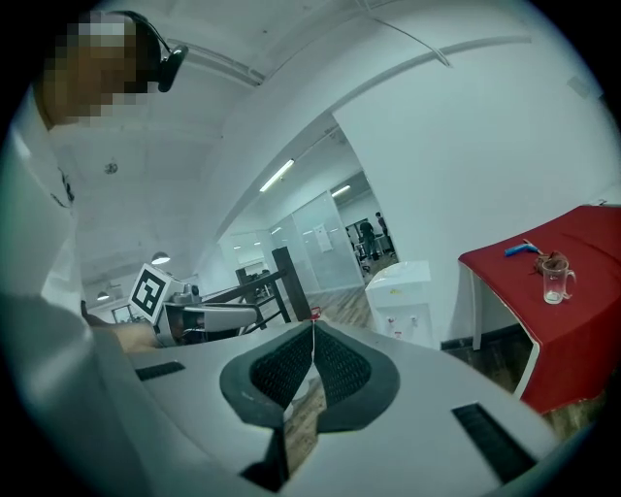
Operator: What's the 3D distance pixel (327, 215) to pixel (258, 123)?
Robot: approx. 2.33 metres
Operator: How far away does pixel (323, 207) sit from the point where this was shot?
Robot: approx. 3.37 metres
Operator: Which of pixel (258, 123) and pixel (213, 193) is the camera farther from?
Robot: pixel (213, 193)
Operator: Find the depth of pixel (391, 185).
Robot: approx. 0.87 metres
Operator: Next: pixel (327, 215) or pixel (307, 269), which is closer to the camera?
Robot: pixel (327, 215)
Operator: How far are pixel (391, 185) and pixel (178, 224) from each other?
Robot: approx. 4.85 metres
